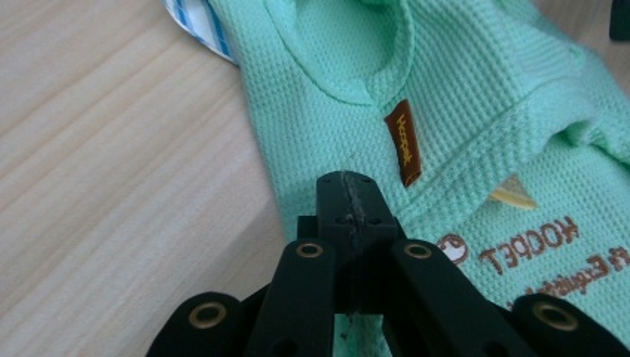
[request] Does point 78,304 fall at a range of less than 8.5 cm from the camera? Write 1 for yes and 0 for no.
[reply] 0
